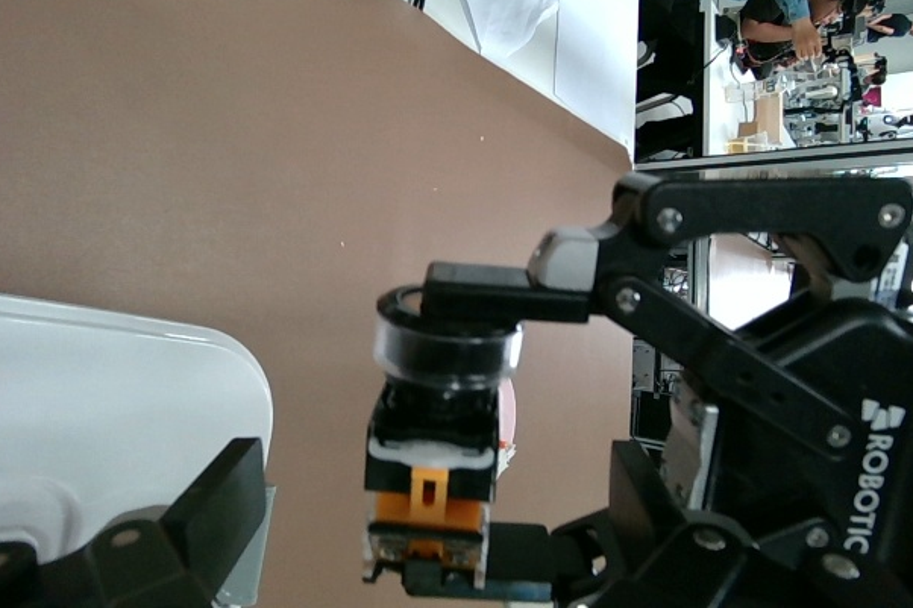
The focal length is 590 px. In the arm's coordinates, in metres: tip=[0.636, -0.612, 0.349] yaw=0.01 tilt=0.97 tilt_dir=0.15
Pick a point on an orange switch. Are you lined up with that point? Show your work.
Orange switch: at (428, 508)
Going straight down, the gripper lands at: (109, 394)
Error right in the image ≈ -0.017 m, after correcting for the viewing angle (in raw pixels, the point is right of the landing spot)
Error up in the image ≈ -0.002 m
Image right, in the arm's axes = (cos(yaw), sin(yaw)) = (cos(0.01), sin(0.01)) = (1.000, 0.010)
Image up, in the arm's axes = (-sin(yaw), cos(yaw)) = (-0.010, 1.000)
Move = error right × image right + error up × image up = -0.017 × (1.000, 0.010) + (-0.002) × (-0.010, 1.000) = (-0.017, -0.002) m
New position = tip + move = (0.636, -0.612) + (-0.017, -0.002) = (0.619, -0.614) m
Length of the move = √((-0.017)² + (-0.002)²) = 0.017 m
Lined up (within 0.02 m)? 0.017 < 0.02, so yes
